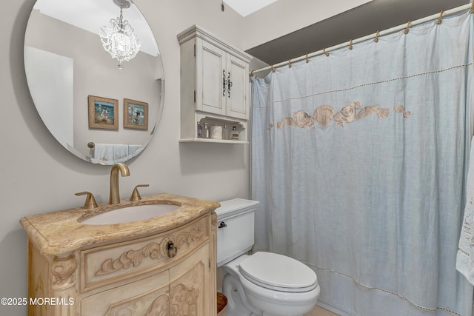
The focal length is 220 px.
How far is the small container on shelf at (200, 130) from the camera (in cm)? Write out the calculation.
Endpoints: (199, 121), (199, 138)
Physical size ≈ 11.7 cm
Size in pixels = 138 − 121 = 17 px
Depth = focal length × physical size ÷ size in pixels = 220 × 11.7 ÷ 17 = 151.4 cm
